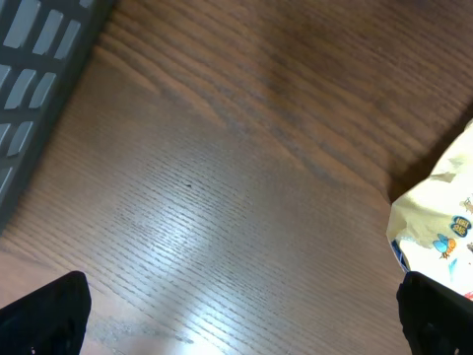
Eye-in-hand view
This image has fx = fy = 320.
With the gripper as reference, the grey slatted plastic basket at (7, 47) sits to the left.
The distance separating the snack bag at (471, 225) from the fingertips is 7.9 inches.
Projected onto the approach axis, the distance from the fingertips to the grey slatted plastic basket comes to 3.7 inches.
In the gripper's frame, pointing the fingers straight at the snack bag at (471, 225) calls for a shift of 6.3 inches right and 2.1 inches down.
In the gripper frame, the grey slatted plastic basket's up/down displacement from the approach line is 2.4 inches up.
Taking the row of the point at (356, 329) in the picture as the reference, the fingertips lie above it.
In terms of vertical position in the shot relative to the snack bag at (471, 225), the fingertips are further down.
